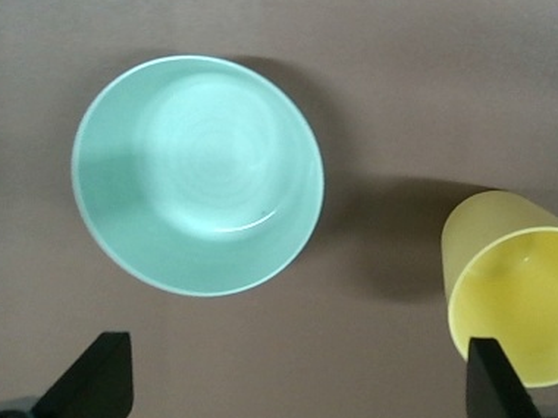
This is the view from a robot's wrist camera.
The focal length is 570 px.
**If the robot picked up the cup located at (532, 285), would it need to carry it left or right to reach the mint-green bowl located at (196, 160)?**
left

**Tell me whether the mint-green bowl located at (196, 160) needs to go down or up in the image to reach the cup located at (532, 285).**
down

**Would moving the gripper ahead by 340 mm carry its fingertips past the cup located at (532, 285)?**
yes

